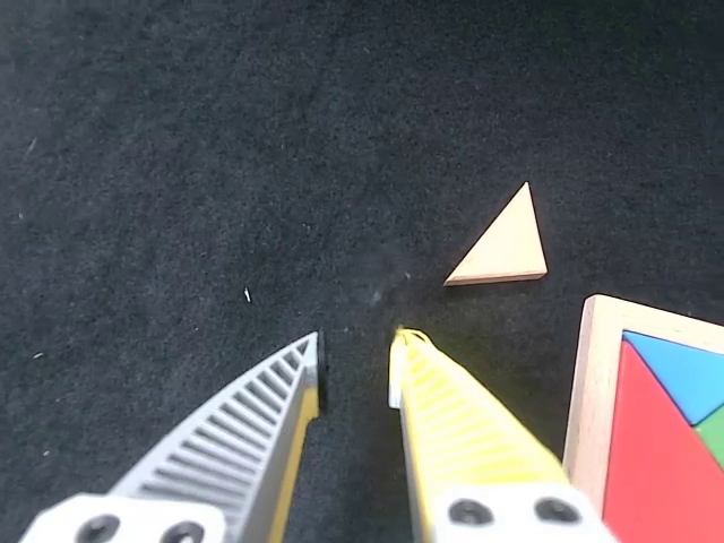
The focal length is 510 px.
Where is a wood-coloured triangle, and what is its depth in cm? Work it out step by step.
Pixel: (503, 243)
Opposite edges: (483, 232), (540, 277)
Apparent size = √((540 − 483)² + (277 − 232)²) = 73 px
Real size ≈ 2.4 cm
Distance from the camera = focal length × real size ÷ apparent size = 510 × 2.4 ÷ 73 = 16.8 cm
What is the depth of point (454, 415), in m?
0.100
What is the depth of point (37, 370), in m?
0.163
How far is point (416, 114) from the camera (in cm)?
19.8
